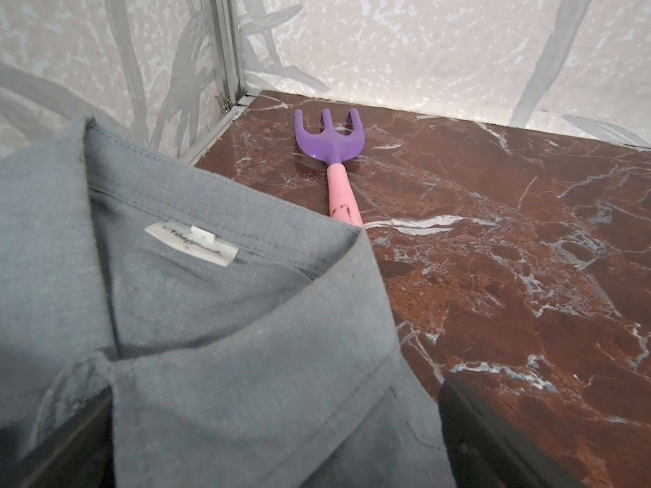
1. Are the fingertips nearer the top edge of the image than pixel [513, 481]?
yes
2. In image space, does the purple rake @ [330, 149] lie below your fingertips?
no
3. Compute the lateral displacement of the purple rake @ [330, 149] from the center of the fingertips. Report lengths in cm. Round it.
4 centimeters right
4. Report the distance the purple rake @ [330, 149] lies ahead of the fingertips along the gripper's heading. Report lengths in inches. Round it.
9 inches
